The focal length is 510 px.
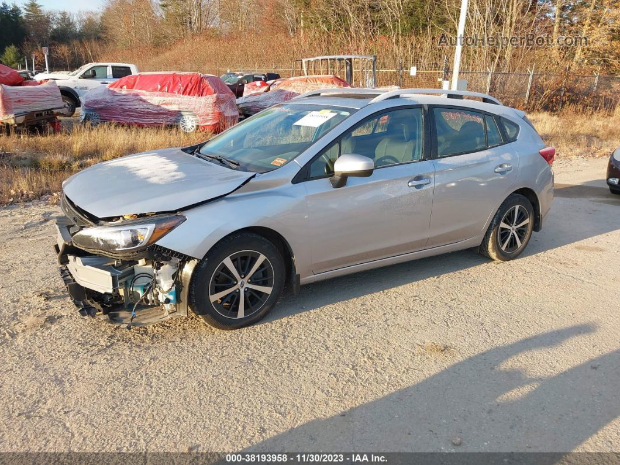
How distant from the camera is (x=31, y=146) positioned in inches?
403

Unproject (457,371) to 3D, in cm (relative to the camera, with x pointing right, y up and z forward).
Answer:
(97, -92, 335)

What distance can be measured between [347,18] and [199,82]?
2079 cm

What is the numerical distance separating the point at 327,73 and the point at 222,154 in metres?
24.2

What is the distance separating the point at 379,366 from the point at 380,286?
1.37 m

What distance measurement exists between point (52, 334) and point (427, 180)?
321 cm

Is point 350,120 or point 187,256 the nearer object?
point 187,256

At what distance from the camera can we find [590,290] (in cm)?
468

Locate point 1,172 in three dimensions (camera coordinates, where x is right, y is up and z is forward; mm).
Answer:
(-4909, 958, 8117)

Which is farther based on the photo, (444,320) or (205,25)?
(205,25)

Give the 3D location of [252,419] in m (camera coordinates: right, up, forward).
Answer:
(-0.32, -1.05, 2.86)

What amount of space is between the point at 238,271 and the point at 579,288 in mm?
3191

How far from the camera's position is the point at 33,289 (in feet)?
14.3

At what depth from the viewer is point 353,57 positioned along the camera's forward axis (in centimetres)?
1823

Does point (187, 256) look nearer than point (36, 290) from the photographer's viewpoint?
Yes

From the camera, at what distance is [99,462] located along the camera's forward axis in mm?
2512

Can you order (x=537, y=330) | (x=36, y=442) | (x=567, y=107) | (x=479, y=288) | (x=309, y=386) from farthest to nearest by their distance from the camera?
(x=567, y=107)
(x=479, y=288)
(x=537, y=330)
(x=309, y=386)
(x=36, y=442)

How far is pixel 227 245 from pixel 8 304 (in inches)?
77.1

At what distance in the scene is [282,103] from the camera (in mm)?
5250

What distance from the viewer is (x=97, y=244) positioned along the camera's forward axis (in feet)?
11.1

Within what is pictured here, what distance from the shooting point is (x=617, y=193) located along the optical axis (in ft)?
27.5

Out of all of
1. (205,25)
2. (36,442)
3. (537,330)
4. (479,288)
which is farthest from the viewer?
(205,25)

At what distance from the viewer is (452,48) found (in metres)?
24.6
